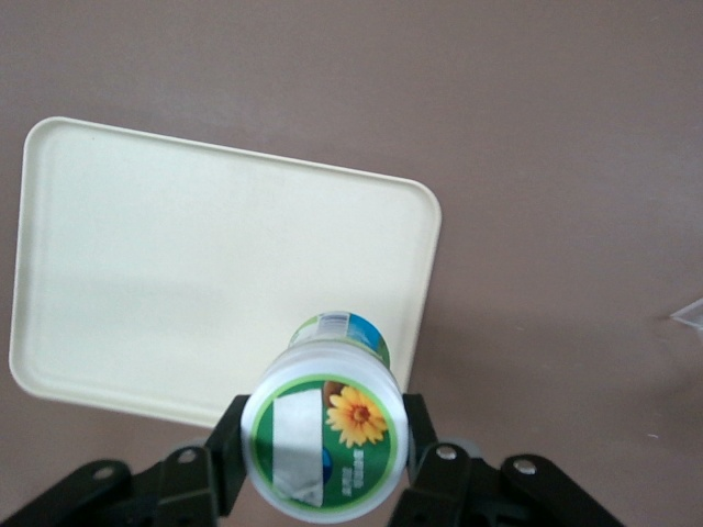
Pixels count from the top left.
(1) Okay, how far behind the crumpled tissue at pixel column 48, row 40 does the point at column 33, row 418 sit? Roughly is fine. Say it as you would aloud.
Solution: no crumpled tissue visible
(2) In this image, which is closer: the point at column 468, row 211 or the green gum?
Solution: the green gum
